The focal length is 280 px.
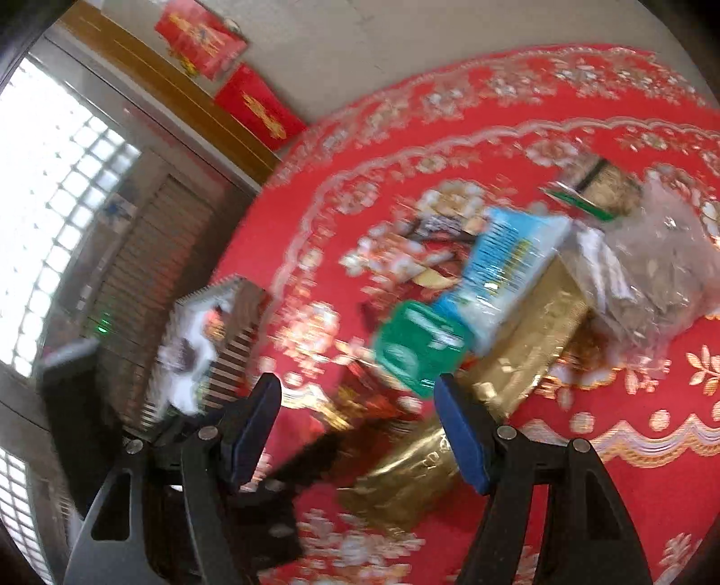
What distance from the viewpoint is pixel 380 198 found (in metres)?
0.259

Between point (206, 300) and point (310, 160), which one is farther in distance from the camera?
point (310, 160)

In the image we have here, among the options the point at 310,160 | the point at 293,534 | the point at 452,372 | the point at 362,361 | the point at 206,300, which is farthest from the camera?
the point at 310,160

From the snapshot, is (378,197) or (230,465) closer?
(230,465)

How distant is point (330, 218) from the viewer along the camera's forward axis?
0.292m

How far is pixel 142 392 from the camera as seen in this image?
48.1cm

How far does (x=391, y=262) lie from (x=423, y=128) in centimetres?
20.2

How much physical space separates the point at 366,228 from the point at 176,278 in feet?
1.794

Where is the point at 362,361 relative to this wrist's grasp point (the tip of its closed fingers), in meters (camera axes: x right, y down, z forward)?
(0.002, 0.003, 0.056)

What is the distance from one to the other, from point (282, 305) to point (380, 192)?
5.93 inches

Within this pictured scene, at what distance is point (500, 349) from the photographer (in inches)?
4.29

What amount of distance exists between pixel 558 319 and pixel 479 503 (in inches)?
3.79

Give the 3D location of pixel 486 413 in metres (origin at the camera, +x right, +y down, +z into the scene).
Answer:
(0.045, 0.038, 0.083)

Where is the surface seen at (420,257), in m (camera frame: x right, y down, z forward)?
(0.046, -0.034, 0.197)

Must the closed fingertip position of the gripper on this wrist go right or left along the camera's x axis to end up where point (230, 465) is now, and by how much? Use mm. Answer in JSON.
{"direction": "left", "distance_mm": 37}

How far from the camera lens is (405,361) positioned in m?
0.148

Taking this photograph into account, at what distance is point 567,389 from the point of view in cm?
10.3

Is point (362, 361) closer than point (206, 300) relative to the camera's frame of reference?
Yes

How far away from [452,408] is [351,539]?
0.119 m

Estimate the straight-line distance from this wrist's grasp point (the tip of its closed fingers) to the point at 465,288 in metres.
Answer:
0.073

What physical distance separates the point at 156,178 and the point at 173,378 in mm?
486

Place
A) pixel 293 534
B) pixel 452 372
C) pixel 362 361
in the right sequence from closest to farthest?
1. pixel 293 534
2. pixel 452 372
3. pixel 362 361

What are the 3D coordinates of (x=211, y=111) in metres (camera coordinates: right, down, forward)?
(-0.396, -0.522, 0.540)

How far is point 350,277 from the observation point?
229 mm

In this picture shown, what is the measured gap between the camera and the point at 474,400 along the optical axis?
0.299 feet

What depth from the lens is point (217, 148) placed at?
1.939 ft

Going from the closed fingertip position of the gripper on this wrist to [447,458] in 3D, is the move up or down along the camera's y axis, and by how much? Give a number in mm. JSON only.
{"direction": "down", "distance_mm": 31}
